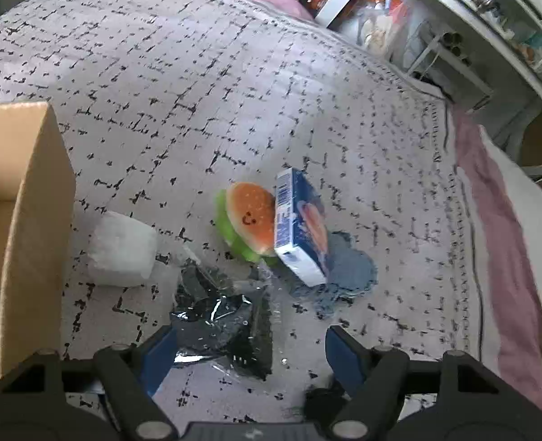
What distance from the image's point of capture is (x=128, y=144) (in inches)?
10.26

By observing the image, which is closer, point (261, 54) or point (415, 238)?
point (415, 238)

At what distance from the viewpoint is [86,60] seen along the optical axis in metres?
0.305

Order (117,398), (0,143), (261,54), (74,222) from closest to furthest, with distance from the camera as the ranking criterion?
1. (117,398)
2. (0,143)
3. (74,222)
4. (261,54)

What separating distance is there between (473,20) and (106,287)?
78.2 cm

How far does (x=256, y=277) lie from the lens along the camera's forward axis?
208 millimetres

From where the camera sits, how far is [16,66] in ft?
0.864

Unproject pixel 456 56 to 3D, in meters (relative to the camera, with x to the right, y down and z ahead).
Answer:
(0.563, -0.505, 0.815)

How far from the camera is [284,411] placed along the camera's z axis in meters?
0.188

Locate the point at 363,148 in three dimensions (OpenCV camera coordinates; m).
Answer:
(0.107, -0.084, 0.371)

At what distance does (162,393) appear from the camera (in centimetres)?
17.1

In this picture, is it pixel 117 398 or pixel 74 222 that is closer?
pixel 117 398

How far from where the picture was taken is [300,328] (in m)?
0.224

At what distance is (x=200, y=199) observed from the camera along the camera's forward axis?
0.830ft

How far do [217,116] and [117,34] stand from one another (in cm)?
20.3

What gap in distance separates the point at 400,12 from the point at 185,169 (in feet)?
2.901

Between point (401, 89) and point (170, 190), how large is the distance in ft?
1.574

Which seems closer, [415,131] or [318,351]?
[318,351]

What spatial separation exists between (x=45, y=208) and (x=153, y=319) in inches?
3.77

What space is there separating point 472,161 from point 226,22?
0.473 metres

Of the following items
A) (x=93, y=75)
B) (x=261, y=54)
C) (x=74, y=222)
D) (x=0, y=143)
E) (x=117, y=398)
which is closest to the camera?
(x=117, y=398)

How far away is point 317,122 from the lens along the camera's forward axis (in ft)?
1.187

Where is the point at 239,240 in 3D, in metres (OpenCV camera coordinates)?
(-0.021, 0.013, 0.222)
